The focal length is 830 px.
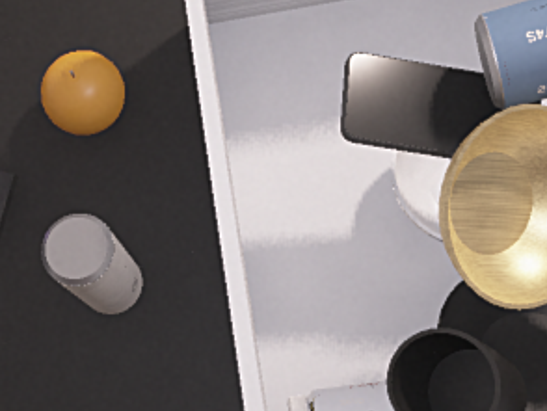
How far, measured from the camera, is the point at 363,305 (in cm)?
69.3

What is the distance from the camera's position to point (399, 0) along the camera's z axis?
30.36 inches

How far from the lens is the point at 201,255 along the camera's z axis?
70.9cm

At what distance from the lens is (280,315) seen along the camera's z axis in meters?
0.69

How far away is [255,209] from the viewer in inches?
28.23

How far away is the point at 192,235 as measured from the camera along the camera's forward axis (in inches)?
28.11

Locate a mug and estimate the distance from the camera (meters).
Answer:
[462,395], 0.589 meters

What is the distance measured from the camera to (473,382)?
58.8 centimetres

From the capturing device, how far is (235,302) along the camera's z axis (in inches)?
18.72
